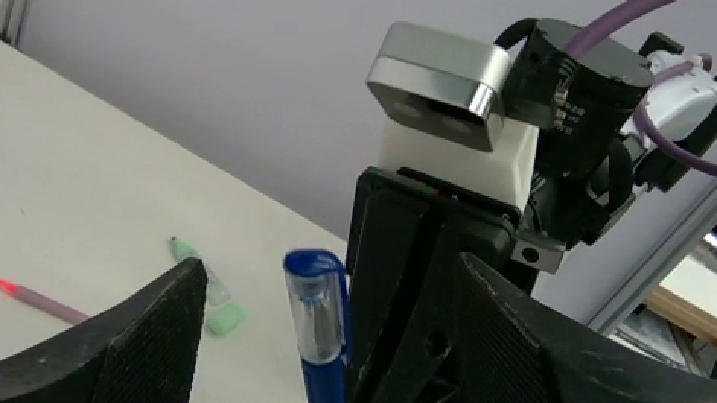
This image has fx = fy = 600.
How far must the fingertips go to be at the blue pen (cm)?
2.7
